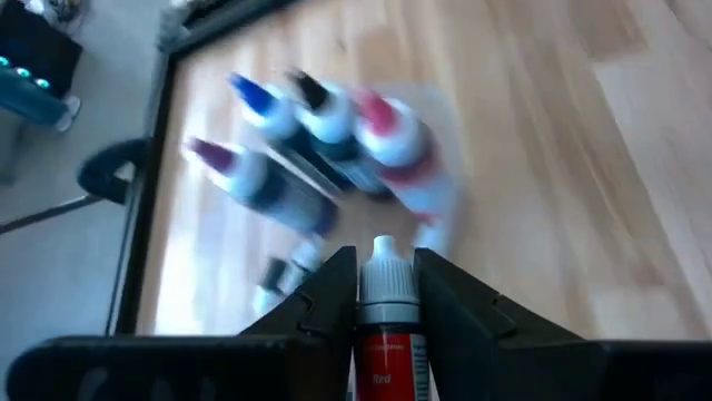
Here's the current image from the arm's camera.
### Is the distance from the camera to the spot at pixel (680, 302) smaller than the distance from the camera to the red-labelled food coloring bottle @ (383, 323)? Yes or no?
No.

